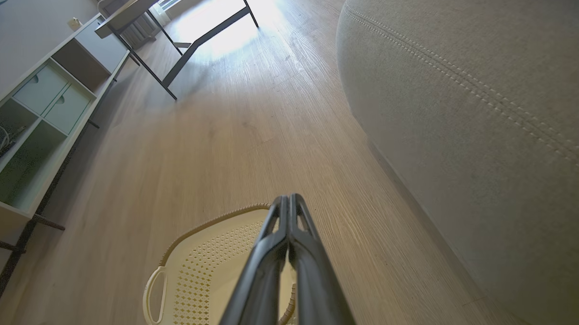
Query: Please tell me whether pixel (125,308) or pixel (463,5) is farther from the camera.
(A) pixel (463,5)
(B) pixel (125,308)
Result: B
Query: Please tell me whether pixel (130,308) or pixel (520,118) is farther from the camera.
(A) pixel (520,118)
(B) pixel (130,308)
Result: B
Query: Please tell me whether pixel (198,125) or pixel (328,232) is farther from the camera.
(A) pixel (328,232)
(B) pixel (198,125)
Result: B
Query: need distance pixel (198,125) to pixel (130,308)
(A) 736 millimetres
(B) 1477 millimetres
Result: A
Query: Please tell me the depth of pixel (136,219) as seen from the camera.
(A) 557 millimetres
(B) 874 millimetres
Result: B
